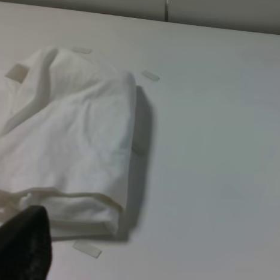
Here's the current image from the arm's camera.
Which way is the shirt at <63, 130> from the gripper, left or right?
left
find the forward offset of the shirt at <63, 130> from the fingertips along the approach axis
around 26.6 cm
